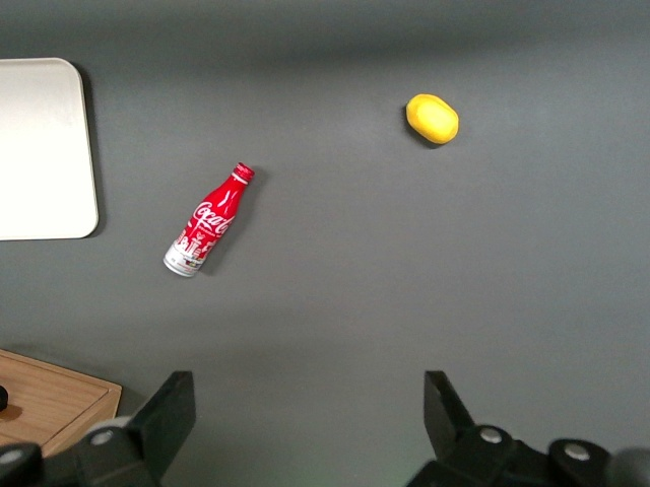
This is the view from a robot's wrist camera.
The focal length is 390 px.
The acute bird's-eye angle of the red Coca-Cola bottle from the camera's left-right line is 53 degrees.
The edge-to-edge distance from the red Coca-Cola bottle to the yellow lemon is 234 millimeters.
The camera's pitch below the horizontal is 81 degrees.
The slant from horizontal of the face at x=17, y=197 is 0 degrees.
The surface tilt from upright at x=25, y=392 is 2 degrees.
